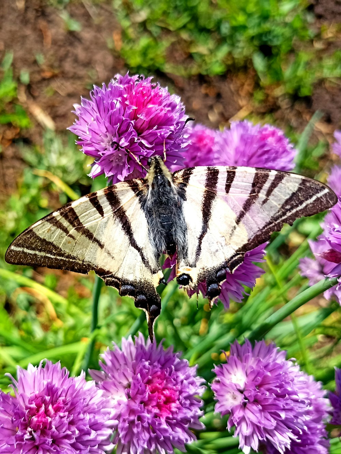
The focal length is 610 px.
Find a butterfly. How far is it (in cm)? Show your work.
Location: (171, 226)
Opposite edges: (7, 260), (335, 194)
Apparent size = √((335 − 7)² + (260 − 194)²) = 335 px
Real size ≈ 7.5 cm
Distance from the camera = focal length × real size / apparent size = 610 × 7.5 / 335 = 13.7 cm
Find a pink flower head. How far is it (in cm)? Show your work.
Location: (129, 126)
Opposite edges: (77, 140), (184, 111)
Apparent size = √((184 − 77)² + (140 − 111)²) = 111 px
Real size ≈ 2.5 cm
Distance from the camera = focal length × real size / apparent size = 610 × 2.5 / 111 = 13.7 cm
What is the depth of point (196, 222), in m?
0.145
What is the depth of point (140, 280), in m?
0.138
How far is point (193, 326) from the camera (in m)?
0.203
